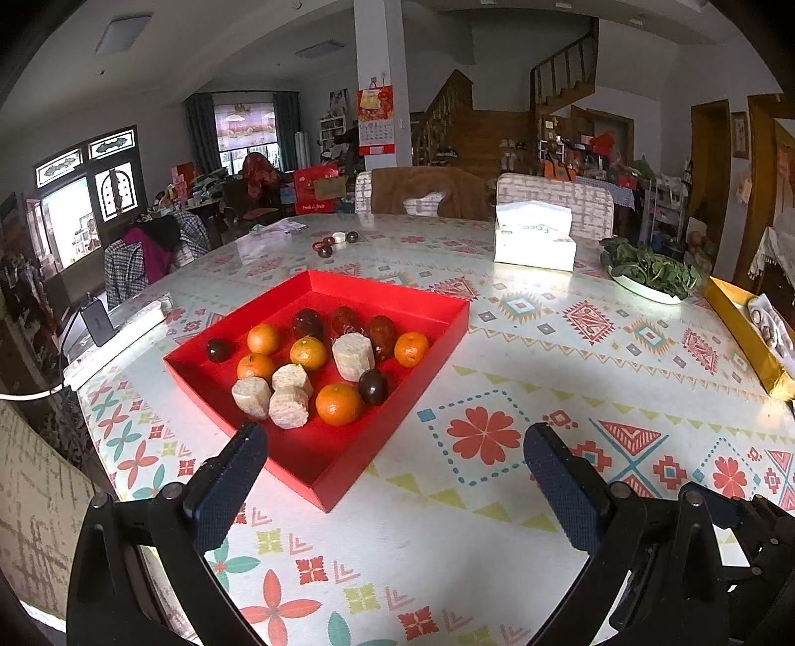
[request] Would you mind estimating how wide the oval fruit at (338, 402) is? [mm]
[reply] 32 millimetres
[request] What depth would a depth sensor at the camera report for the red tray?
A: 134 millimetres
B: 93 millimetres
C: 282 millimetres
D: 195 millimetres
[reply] D
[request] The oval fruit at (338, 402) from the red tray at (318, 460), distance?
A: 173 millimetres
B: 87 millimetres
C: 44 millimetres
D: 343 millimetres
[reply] C
